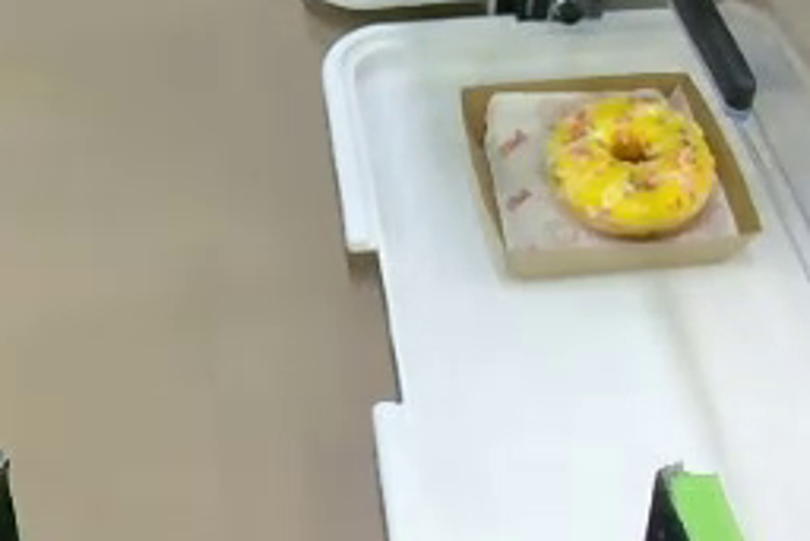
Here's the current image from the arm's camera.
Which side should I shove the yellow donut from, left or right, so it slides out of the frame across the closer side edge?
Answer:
left
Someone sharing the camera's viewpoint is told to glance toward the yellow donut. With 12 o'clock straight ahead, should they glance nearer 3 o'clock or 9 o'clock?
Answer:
3 o'clock
